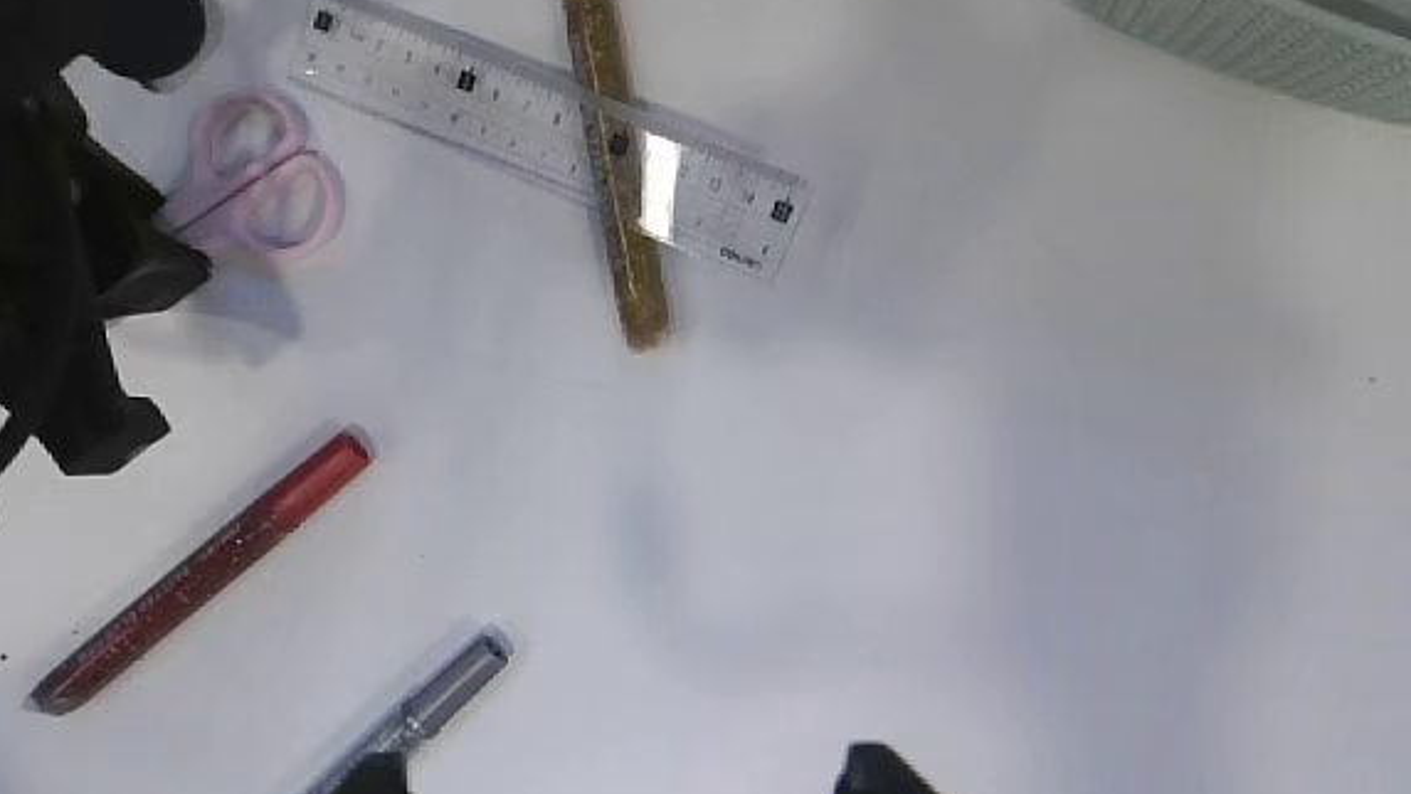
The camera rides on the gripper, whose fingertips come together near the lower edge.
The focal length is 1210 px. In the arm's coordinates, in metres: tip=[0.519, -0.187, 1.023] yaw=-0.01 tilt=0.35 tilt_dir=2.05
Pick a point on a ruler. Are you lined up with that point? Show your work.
Ruler: at (388, 62)
Where the gripper would land: (737, 524)
Gap right in the picture ≈ -0.103 m
Gap up in the picture ≈ 0.134 m
Picture right, in the arm's axes = (cos(yaw), sin(yaw)) = (cos(-0.01), sin(-0.01)) = (1.000, -0.010)
Picture up, in the arm's axes = (-sin(yaw), cos(yaw)) = (0.010, 1.000)
Move = gap right · picture right + gap up · picture up = -0.103 · (1.000, -0.010) + 0.134 · (0.010, 1.000) = (-0.102, 0.135) m
Goal = tip + move = (0.519, -0.187) + (-0.102, 0.135) = (0.417, -0.052) m
Length of the move = √((-0.102)² + 0.135²) = 0.169 m
Lined up (within 0.02 m)? 0.169 ≥ 0.02, so no
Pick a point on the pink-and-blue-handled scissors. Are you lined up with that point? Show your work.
Pink-and-blue-handled scissors: at (262, 193)
Where the gripper would land: (737, 524)
Gap right in the picture ≈ -0.143 m
Gap up in the picture ≈ 0.097 m
Picture right, in the arm's axes = (cos(yaw), sin(yaw)) = (cos(-0.01), sin(-0.01)) = (1.000, -0.010)
Picture up, in the arm's axes = (-sin(yaw), cos(yaw)) = (0.010, 1.000)
Move = gap right · picture right + gap up · picture up = -0.143 · (1.000, -0.010) + 0.097 · (0.010, 1.000) = (-0.142, 0.098) m
Goal = tip + move = (0.519, -0.187) + (-0.142, 0.098) = (0.377, -0.089) m
Length of the move = √((-0.142)² + 0.098²) = 0.173 m
Lined up (within 0.02 m)? 0.173 ≥ 0.02, so no
